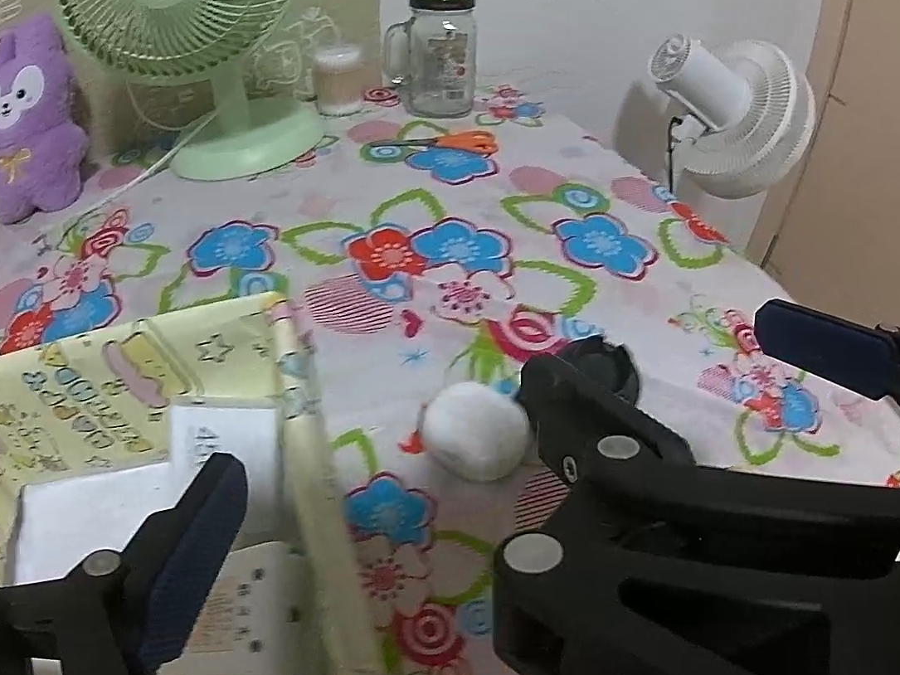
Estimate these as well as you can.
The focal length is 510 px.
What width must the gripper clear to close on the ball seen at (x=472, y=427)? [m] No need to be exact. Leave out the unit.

0.05

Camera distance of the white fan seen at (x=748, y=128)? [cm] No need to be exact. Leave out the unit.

61

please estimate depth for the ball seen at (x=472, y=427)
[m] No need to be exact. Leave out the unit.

0.24

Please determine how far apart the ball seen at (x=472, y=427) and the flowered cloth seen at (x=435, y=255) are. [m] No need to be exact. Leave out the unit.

0.16

